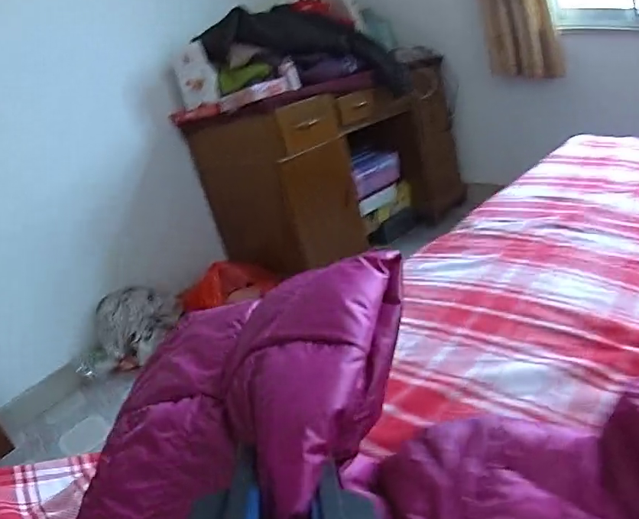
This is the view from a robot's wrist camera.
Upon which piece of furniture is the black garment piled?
On the wooden desk

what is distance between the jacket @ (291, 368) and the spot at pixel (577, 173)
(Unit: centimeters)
Just about 85.0 centimeters.

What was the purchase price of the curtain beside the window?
The photo cannot show this

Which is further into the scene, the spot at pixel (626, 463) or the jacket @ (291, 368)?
I think the spot at pixel (626, 463).

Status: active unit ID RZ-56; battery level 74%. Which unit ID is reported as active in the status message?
The active unit ID is RZ-56.

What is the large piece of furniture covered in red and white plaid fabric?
A bed

